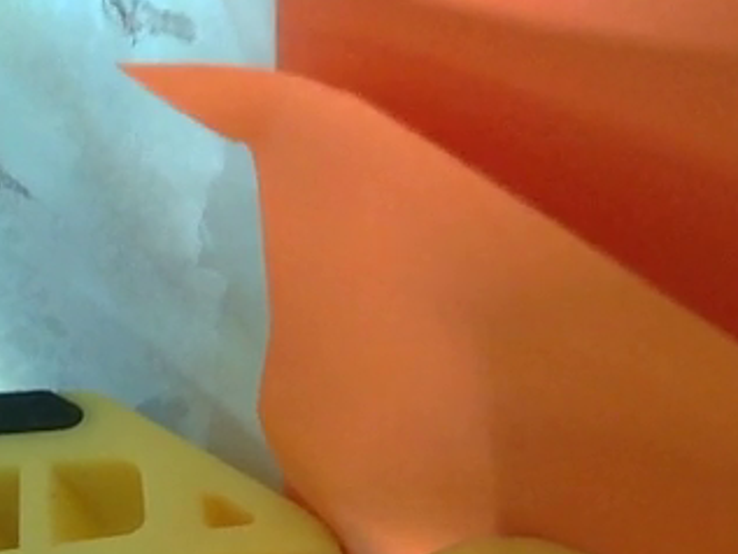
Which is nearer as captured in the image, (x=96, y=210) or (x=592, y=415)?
(x=592, y=415)

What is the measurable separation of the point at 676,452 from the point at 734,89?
31 millimetres

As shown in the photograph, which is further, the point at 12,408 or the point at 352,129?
the point at 12,408

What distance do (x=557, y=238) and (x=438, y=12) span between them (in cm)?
1.9

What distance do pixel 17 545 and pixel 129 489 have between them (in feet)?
0.04

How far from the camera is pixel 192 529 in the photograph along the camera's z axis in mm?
105

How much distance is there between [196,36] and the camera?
0.09 metres

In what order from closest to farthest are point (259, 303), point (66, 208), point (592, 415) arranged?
point (592, 415)
point (259, 303)
point (66, 208)

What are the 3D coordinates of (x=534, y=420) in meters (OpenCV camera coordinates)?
(0.014, 0.012, 0.078)

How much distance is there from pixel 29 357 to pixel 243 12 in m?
0.10

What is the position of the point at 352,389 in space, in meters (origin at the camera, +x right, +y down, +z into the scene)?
(-0.001, 0.011, 0.094)

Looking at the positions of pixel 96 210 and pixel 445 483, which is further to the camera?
pixel 96 210

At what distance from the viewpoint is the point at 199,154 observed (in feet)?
0.32

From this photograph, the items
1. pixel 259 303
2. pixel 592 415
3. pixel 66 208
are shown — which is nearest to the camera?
pixel 592 415

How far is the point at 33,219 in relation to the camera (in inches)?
5.31

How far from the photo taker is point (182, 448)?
0.12 m

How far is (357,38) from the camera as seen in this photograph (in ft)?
0.24

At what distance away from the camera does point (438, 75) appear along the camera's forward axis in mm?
68

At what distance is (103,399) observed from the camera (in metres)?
0.13

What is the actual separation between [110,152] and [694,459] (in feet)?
0.24

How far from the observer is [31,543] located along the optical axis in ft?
0.33

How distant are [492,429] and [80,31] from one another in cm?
6.1

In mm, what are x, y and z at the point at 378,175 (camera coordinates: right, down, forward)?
(1, -9, 78)
